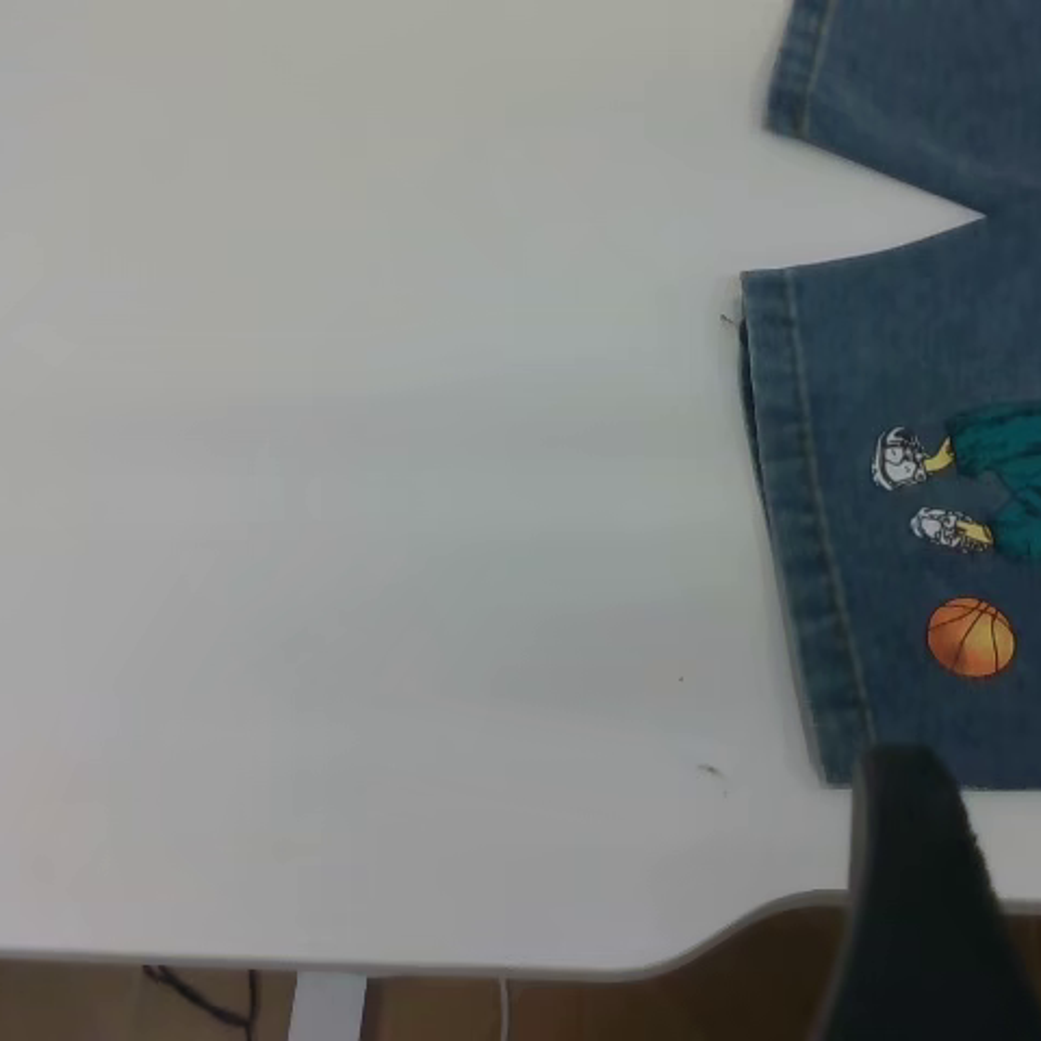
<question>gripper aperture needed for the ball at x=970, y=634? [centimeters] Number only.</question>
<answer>2.7</answer>
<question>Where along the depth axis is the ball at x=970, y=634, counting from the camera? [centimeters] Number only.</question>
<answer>42.9</answer>
